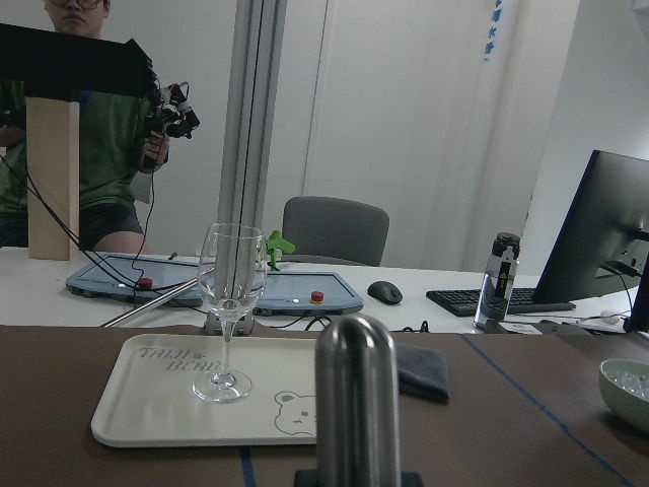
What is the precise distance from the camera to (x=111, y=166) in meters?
1.589

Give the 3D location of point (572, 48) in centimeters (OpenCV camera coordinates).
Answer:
(111.3, -89.2, 211.5)

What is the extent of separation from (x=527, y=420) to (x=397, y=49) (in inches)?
97.10

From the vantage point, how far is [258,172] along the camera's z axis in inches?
25.22

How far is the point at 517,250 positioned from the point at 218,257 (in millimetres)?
799

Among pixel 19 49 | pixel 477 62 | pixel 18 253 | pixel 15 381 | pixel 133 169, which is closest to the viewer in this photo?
pixel 15 381

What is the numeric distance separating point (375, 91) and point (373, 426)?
2.765 meters

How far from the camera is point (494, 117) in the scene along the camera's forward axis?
2.510m

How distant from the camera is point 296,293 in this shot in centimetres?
113.5

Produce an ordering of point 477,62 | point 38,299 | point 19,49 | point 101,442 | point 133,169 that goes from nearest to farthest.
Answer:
point 101,442 → point 38,299 → point 19,49 → point 133,169 → point 477,62

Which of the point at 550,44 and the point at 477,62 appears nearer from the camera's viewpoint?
the point at 550,44

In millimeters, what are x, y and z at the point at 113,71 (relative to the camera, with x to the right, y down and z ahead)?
(-503, -415, 1118)

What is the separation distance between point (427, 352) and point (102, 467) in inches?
17.96

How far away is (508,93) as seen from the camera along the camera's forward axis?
242.7 centimetres

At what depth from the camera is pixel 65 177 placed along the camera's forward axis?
46.05 inches

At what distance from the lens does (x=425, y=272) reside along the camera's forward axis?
5.142ft

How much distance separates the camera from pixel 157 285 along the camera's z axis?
105.7 cm

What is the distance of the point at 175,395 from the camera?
21.21 inches

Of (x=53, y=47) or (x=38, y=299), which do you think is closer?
(x=38, y=299)

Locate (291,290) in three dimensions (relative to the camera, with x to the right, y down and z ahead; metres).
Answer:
(-0.081, 0.108, 1.146)

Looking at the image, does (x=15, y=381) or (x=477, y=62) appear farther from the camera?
(x=477, y=62)

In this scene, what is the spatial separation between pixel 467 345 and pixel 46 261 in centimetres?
103.3

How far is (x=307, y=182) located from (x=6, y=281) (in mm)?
1872
